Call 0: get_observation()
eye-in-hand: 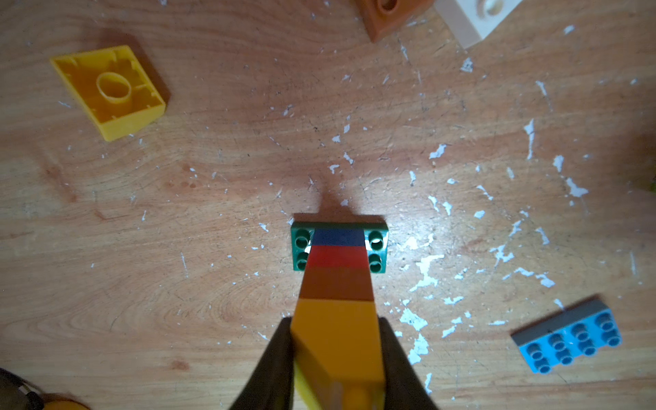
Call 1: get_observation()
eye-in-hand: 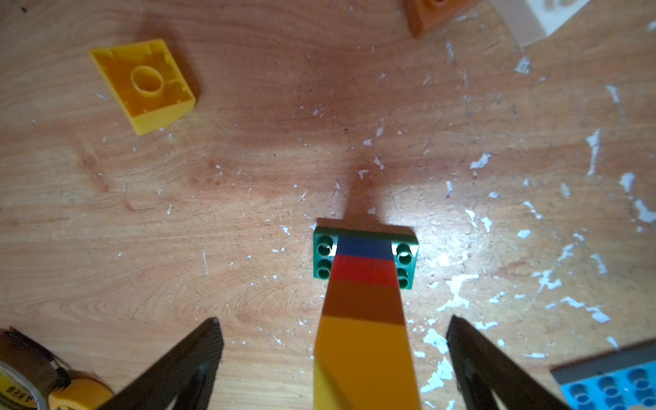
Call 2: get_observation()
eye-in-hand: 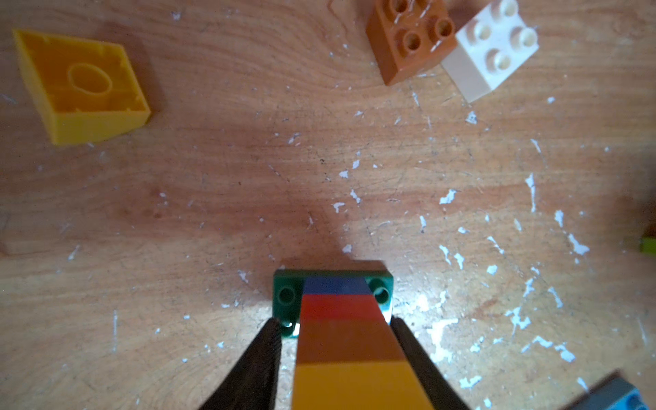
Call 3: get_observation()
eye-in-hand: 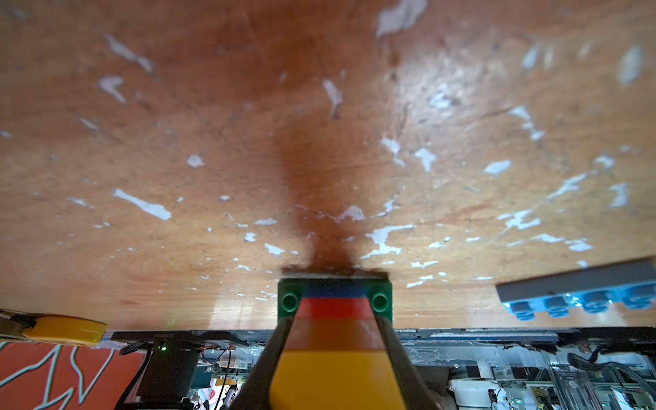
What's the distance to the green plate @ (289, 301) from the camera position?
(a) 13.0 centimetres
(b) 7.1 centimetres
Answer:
a
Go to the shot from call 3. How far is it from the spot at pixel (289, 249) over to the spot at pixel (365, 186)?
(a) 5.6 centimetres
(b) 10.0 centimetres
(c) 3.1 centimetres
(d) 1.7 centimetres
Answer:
a
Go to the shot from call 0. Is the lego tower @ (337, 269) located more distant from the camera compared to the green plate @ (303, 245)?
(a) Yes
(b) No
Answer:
b
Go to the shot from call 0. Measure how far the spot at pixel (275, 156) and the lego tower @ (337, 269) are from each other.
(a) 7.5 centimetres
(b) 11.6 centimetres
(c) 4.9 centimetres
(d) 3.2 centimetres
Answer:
a
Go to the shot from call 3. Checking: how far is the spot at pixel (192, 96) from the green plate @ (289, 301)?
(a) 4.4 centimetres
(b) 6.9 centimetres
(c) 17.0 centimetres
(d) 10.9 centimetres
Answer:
d
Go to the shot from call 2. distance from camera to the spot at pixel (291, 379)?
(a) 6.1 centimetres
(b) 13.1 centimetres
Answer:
b
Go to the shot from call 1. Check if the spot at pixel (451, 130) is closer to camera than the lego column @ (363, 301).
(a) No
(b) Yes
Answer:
a
